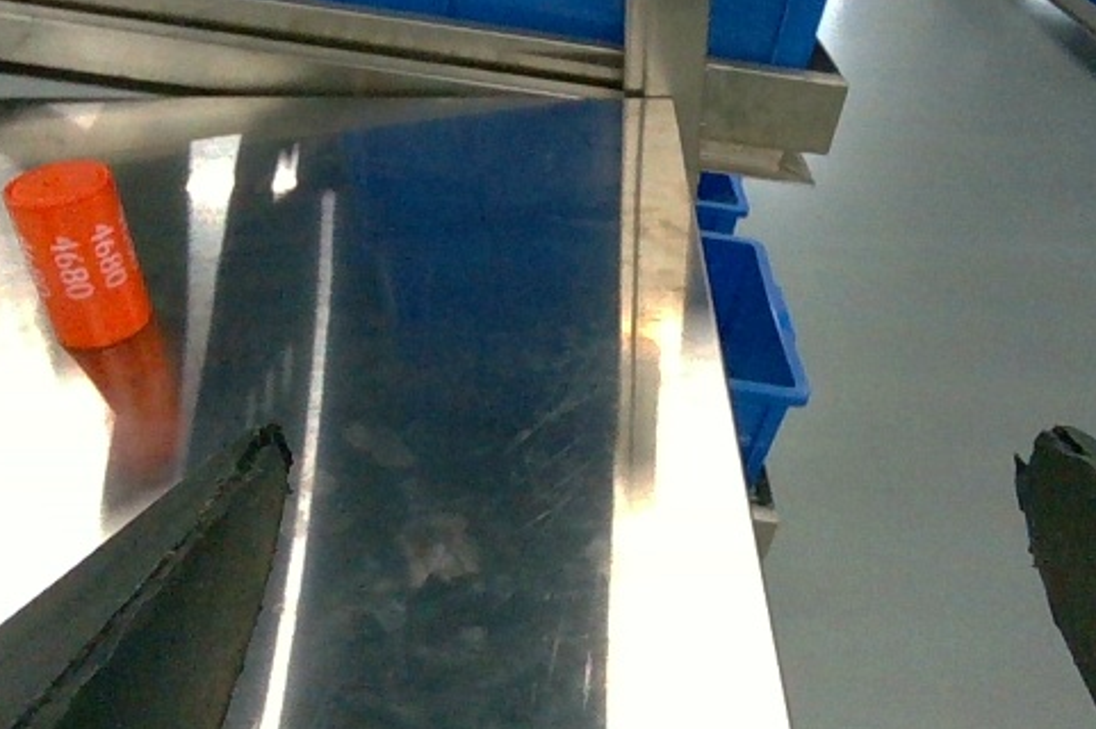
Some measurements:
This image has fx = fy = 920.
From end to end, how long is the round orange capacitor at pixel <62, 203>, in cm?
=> 9
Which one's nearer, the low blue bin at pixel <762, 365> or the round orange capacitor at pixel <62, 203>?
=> round orange capacitor
